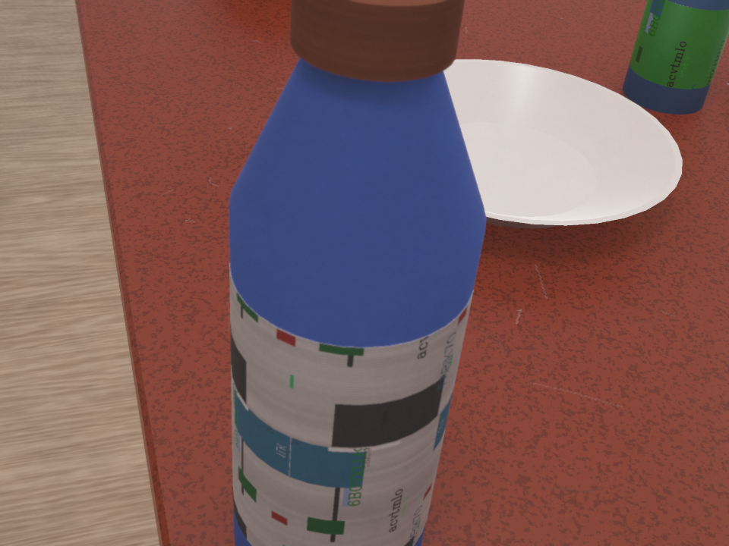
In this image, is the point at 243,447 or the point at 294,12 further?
the point at 243,447

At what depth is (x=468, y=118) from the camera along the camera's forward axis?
0.436 m

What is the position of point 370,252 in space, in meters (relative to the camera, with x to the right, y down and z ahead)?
(0.001, -0.004, 0.158)

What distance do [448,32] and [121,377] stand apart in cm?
115.7

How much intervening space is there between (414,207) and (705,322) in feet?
0.701

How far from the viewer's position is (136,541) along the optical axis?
3.372 ft

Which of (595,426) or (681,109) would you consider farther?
(681,109)

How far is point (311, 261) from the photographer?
0.159m

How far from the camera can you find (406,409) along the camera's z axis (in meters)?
0.184

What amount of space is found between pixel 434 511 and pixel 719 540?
0.270 feet

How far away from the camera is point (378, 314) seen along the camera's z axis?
0.164 metres

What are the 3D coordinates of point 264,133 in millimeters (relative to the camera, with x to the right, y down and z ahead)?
(-19, -27, 167)

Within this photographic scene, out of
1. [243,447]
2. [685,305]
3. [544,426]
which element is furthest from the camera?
[685,305]

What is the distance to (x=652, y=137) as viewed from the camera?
15.93 inches

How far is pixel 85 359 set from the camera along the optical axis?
1.254 metres

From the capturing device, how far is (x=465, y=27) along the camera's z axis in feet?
1.777

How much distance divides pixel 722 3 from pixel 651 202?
5.71 inches

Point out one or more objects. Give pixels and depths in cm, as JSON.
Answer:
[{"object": "plate", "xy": [558, 146], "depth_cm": 42.3}]
